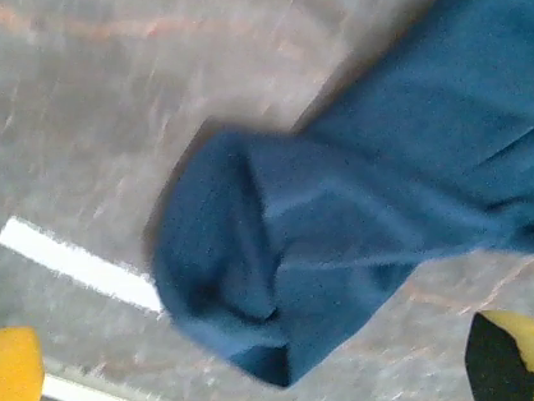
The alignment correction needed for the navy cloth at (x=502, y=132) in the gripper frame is 13 centimetres to the right and 3 centimetres down.
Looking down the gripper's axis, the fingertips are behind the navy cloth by 17 centimetres.
